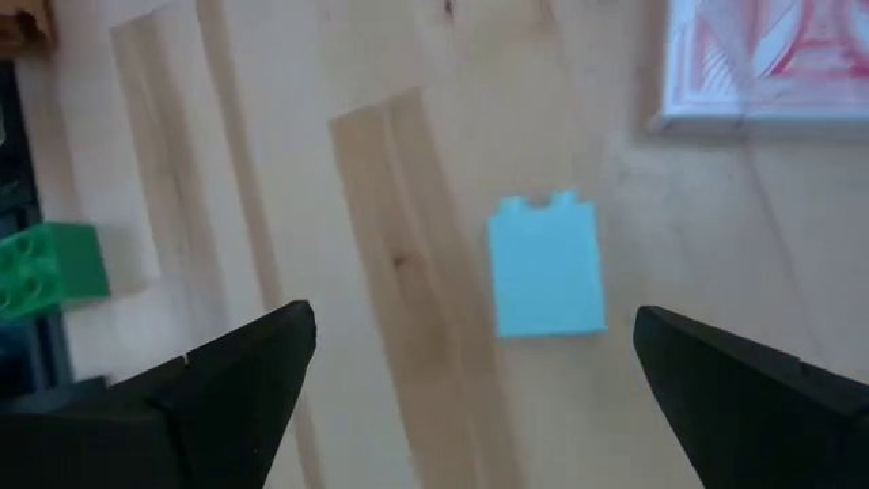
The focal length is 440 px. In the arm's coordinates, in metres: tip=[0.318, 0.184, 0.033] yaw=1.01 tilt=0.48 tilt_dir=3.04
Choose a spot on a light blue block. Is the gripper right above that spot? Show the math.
Light blue block: pixel (546, 266)
Going straight down, the gripper lands at: (490, 313)
Error right in the image ≈ 0.017 m
Error up in the image ≈ 0.014 m
Image right, in the arm's axes = (cos(yaw), sin(yaw)) = (cos(1.01), sin(1.01)) = (0.532, 0.847)
Image up, in the arm's axes = (-sin(yaw), cos(yaw)) = (-0.847, 0.532)
Move = error right × image right + error up × image up = 0.017 × (0.532, 0.847) + 0.014 × (-0.847, 0.532) = (-0.003, 0.022) m
New position = tip + move = (0.318, 0.184) + (-0.003, 0.022) = (0.315, 0.206) m
Length of the move = √((-0.003)² + 0.022²) = 0.022 m
Lined up (within 0.02 m)? 0.022 ≥ 0.02, so no
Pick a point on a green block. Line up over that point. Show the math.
Green block: pixel (49, 269)
Going straight down, the gripper lands at: (490, 313)
Error right in the image ≈ -0.173 m
Error up in the image ≈ 0.014 m
Image right, in the arm's axes = (cos(yaw), sin(yaw)) = (cos(1.01), sin(1.01)) = (0.532, 0.847)
Image up, in the arm's axes = (-sin(yaw), cos(yaw)) = (-0.847, 0.532)
Move = error right × image right + error up × image up = -0.173 × (0.532, 0.847) + 0.014 × (-0.847, 0.532) = (-0.104, -0.139) m
New position = tip + move = (0.318, 0.184) + (-0.104, -0.139) = (0.214, 0.045) m
Length of the move = √((-0.104)² + (-0.139)²) = 0.174 m
Lined up to begin with (within 0.02 m)? 0.174 ≥ 0.02, so no
